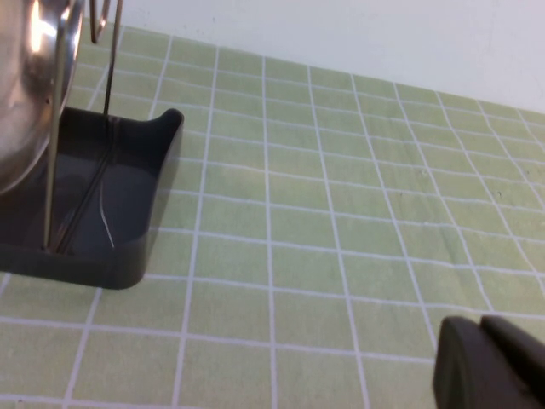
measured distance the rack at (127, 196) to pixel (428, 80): 16 inches
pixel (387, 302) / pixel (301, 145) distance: 7 inches
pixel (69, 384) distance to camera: 10 inches
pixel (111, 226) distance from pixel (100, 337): 3 inches
